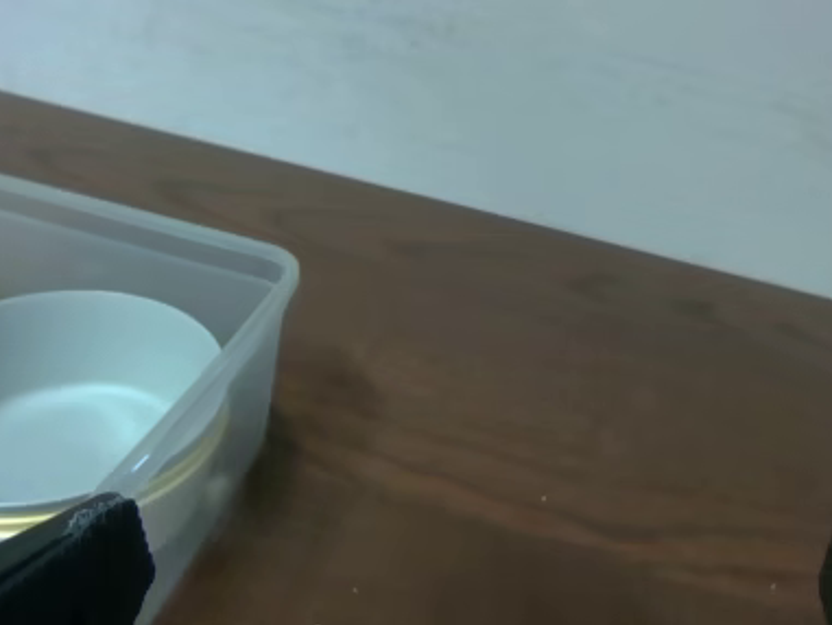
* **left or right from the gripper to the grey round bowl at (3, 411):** Left
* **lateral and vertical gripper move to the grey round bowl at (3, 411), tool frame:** Left 20 cm / down 9 cm
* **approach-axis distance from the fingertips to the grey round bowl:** 17 cm
